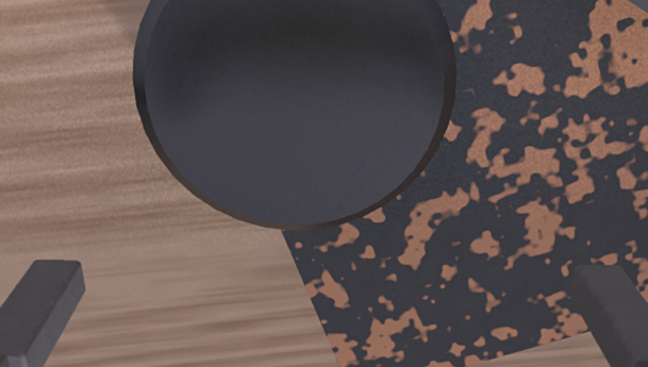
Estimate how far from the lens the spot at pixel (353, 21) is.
155 mm
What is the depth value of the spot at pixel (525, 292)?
233 mm
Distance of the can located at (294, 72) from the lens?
161 mm
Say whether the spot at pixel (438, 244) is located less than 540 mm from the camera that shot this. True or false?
true
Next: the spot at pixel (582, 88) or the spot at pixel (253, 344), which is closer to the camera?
the spot at pixel (582, 88)
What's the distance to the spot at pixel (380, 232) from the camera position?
221 mm
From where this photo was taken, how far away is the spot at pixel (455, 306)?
235 mm
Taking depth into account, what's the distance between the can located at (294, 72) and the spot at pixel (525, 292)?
128 mm
